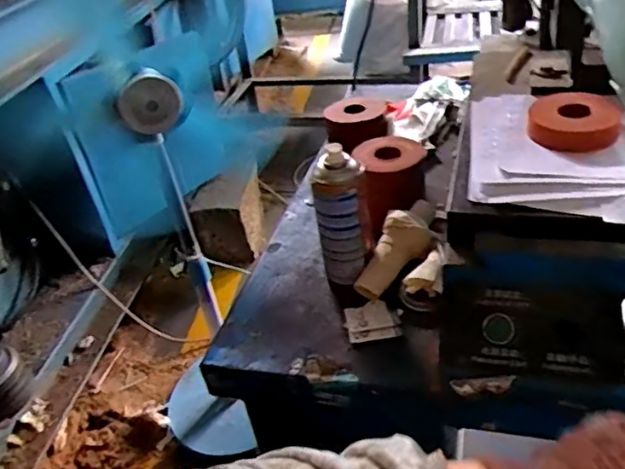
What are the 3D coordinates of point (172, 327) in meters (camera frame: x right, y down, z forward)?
(-0.448, 0.299, 1.924)

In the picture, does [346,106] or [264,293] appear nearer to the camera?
[264,293]

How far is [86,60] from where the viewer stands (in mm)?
1458

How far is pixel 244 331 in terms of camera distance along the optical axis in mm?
710

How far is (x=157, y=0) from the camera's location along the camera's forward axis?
1.757 meters

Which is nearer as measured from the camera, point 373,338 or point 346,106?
point 373,338

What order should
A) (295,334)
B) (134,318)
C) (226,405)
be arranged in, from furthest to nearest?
(134,318) > (226,405) > (295,334)

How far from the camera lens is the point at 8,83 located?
1.224 metres

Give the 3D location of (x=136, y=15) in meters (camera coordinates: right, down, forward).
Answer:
(-0.494, -0.617, 1.651)

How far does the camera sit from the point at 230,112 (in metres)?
2.587

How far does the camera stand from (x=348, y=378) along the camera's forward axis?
0.626 metres

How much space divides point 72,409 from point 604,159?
4.418 ft

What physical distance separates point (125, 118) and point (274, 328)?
0.441 m

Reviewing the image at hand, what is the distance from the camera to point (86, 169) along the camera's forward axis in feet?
4.458

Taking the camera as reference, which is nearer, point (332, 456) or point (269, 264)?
point (332, 456)

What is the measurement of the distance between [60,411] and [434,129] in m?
1.096

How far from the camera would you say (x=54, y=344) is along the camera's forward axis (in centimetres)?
140.1

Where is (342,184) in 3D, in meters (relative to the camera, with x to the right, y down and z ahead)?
(0.034, -0.057, 0.662)

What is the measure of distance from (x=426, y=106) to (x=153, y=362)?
3.437ft

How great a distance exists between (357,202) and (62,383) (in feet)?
3.739

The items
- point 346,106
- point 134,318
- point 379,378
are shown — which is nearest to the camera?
point 379,378

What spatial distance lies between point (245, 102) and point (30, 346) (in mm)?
1528

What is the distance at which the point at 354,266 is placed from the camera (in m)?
0.735
